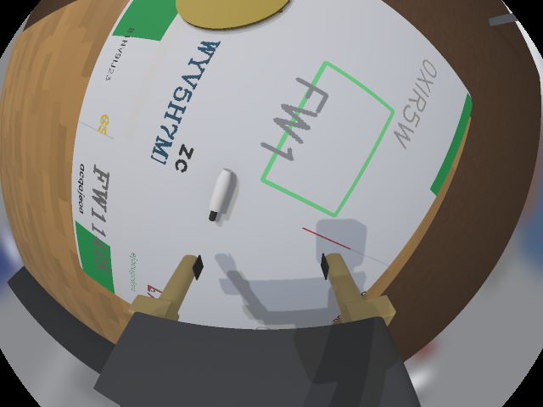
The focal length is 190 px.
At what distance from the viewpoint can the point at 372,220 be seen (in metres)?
0.16

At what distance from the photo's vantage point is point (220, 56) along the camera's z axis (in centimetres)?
10.7

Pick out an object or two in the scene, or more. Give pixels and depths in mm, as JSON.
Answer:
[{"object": "plug", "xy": [220, 192], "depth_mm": 134}]

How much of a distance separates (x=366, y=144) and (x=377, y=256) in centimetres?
11.5

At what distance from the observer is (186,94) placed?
117mm

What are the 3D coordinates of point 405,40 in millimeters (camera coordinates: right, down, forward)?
(120, -146, 95)

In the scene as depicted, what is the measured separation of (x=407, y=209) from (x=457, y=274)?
107.02 inches

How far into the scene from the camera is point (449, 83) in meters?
0.11

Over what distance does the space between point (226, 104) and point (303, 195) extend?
0.09m

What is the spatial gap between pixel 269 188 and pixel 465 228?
7.391ft

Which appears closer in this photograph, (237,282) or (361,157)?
(361,157)

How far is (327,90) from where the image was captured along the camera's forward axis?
0.12m

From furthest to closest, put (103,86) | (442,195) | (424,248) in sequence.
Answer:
(424,248) > (442,195) > (103,86)

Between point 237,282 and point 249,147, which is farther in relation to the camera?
point 237,282

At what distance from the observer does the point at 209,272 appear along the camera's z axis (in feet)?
0.57

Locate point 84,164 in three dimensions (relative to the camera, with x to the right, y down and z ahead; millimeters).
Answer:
(-197, -41, 130)

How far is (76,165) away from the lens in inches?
5.08

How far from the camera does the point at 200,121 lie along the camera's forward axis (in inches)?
4.93
